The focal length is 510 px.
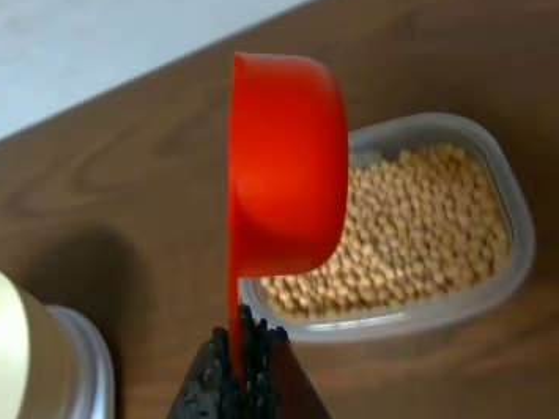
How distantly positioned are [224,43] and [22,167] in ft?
0.851

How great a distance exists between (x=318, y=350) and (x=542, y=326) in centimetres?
13.1

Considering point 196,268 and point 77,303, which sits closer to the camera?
point 196,268

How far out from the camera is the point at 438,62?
407 mm

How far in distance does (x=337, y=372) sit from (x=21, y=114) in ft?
1.441

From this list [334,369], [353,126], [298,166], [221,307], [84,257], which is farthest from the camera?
[84,257]

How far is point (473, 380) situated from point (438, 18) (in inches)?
11.03

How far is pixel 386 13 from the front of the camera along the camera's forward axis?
0.446 meters

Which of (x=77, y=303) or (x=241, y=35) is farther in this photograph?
(x=241, y=35)

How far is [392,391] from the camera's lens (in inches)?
12.53

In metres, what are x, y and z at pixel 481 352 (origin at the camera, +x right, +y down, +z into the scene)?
(0.116, 0.083, 0.312)

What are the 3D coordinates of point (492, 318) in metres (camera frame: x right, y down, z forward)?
(0.125, 0.065, 0.317)

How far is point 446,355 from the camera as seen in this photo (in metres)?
0.317

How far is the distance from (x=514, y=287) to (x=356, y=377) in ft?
0.385

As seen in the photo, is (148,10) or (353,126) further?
(148,10)

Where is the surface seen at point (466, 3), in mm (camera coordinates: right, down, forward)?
(149, -165, 421)

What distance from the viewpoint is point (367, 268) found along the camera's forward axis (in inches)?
11.93

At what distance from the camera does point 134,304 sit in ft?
1.345

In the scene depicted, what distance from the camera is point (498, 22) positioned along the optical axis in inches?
15.89

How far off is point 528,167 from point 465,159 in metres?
0.072

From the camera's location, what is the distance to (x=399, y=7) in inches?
17.48

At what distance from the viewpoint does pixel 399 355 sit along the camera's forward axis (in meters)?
0.326

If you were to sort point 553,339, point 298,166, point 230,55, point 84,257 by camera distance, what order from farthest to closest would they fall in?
1. point 230,55
2. point 84,257
3. point 553,339
4. point 298,166
